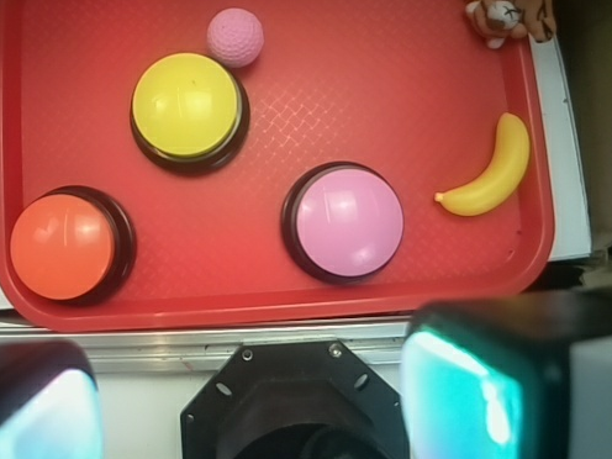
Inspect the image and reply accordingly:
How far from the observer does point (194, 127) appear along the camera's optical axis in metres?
0.263

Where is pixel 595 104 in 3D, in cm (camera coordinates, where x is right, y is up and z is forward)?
(23.5, 10.1, 33.4)

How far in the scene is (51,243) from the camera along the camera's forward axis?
10.09 inches

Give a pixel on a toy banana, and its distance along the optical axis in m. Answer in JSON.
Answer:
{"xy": [489, 173], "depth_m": 0.305}

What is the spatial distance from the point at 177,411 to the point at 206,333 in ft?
0.204

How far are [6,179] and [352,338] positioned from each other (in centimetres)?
28.1

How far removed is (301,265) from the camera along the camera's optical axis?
29.6 centimetres

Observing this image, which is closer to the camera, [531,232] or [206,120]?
[206,120]

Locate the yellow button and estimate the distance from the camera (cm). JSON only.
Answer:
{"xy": [188, 107], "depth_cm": 26.2}

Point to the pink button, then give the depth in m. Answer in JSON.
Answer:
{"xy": [349, 220], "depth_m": 0.278}

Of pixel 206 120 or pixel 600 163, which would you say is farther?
pixel 600 163

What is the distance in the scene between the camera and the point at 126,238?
277mm

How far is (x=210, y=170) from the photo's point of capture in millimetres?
295

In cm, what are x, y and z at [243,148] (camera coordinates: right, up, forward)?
(-4.6, 6.0, 30.0)

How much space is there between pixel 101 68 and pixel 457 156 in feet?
0.921

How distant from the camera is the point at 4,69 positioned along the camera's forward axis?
0.275m

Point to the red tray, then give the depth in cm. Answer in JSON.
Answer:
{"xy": [399, 20], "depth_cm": 32.1}

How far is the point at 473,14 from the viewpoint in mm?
316

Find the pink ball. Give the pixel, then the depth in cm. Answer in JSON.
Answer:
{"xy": [237, 37], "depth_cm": 27.3}

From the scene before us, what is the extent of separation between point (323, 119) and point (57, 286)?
22.5cm

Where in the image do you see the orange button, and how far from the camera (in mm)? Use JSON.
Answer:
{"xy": [66, 246], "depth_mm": 257}

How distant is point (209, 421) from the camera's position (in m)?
0.273
